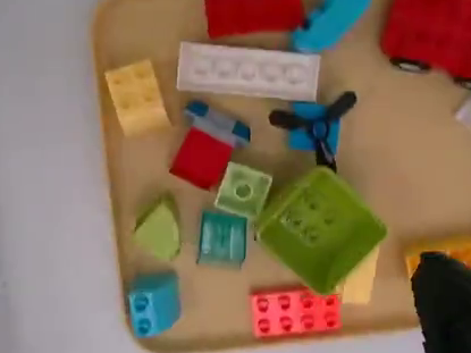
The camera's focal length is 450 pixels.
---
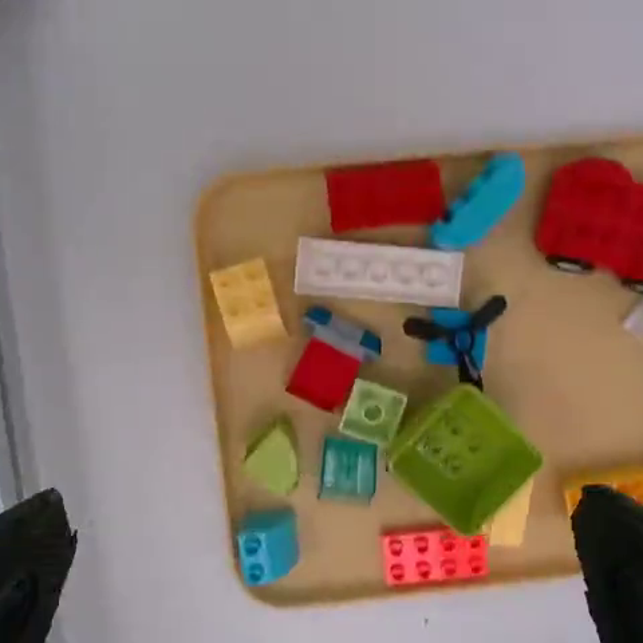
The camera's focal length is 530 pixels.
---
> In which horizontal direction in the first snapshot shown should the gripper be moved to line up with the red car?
Right.
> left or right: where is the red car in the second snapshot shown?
Right.
